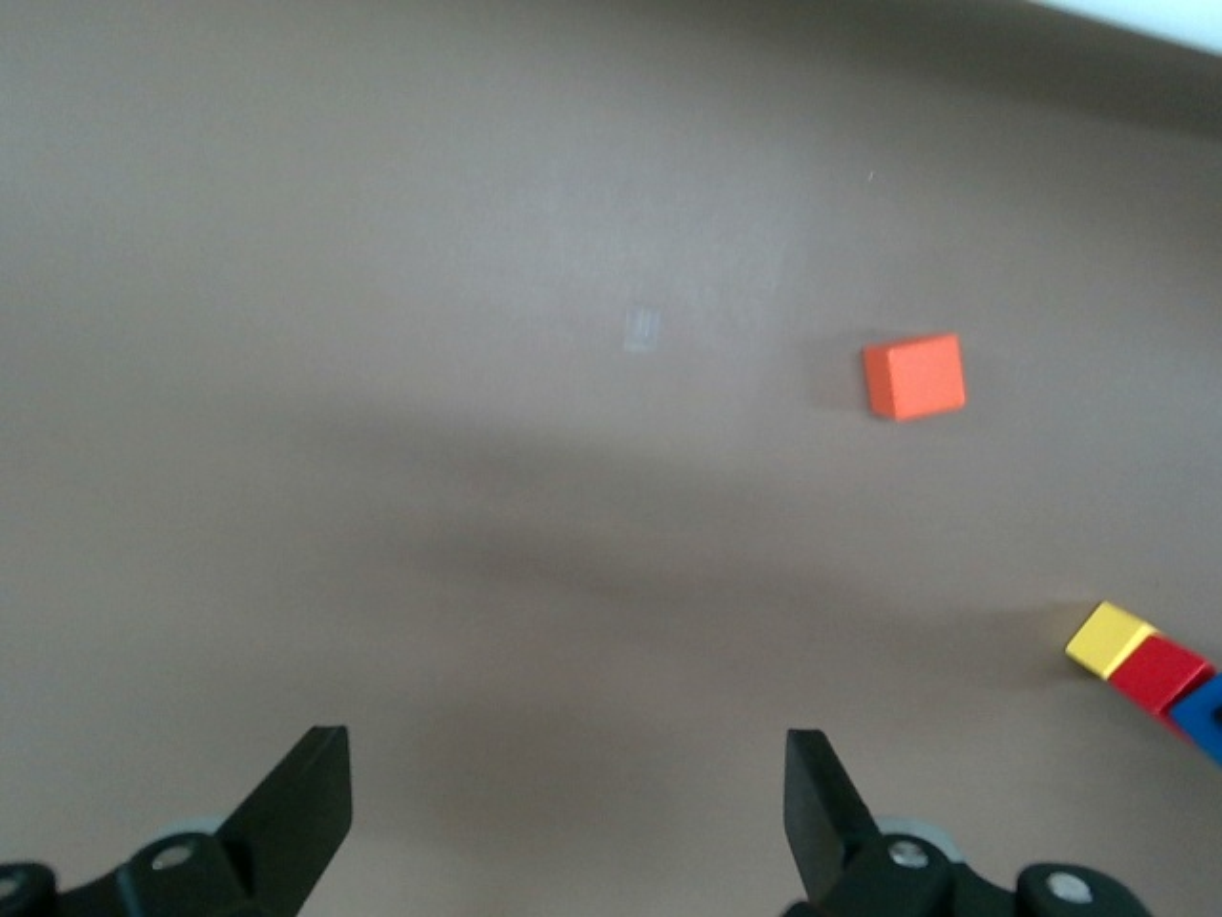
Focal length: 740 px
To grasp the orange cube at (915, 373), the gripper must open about 6.4 centimeters.
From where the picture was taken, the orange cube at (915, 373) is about 50.3 centimeters away.
